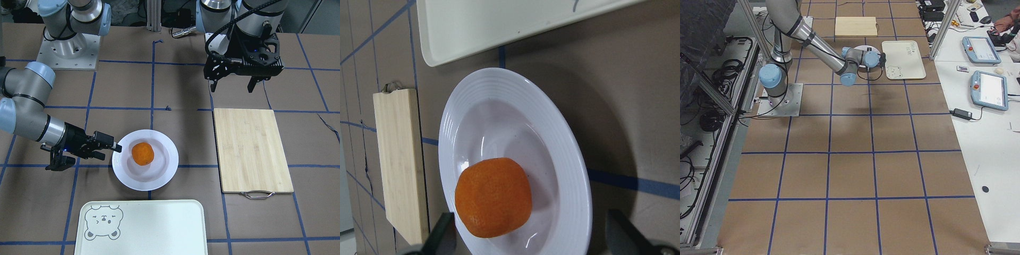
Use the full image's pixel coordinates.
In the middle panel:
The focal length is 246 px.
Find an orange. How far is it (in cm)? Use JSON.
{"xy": [494, 196], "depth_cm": 20.5}
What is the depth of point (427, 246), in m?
0.110
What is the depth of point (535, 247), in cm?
23.2
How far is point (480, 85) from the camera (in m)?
0.244
